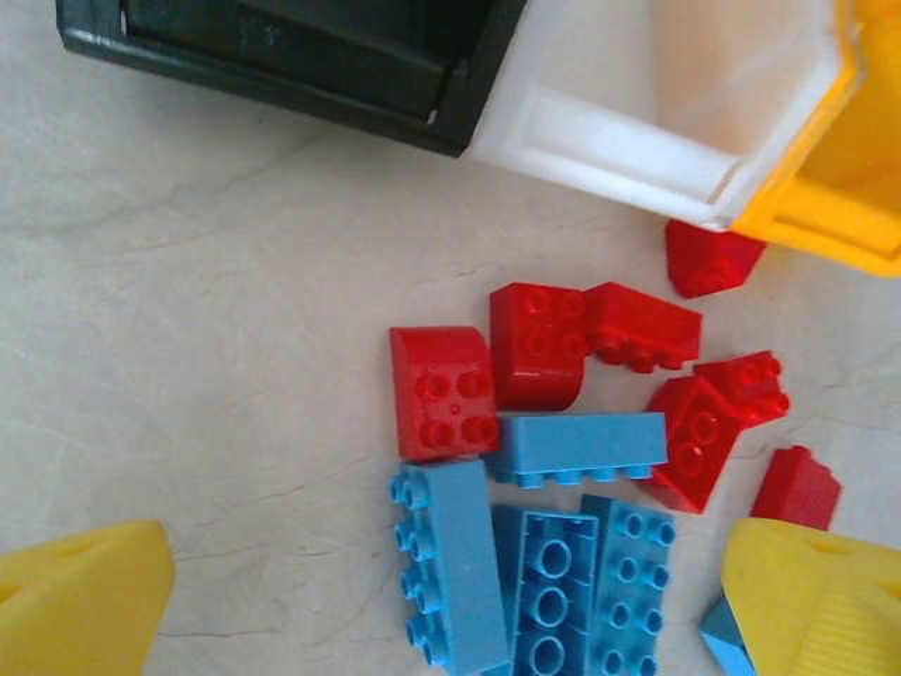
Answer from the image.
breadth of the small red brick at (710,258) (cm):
4
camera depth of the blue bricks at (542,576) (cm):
20
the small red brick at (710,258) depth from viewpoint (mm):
240
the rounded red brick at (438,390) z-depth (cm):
19
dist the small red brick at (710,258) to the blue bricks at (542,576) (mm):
152
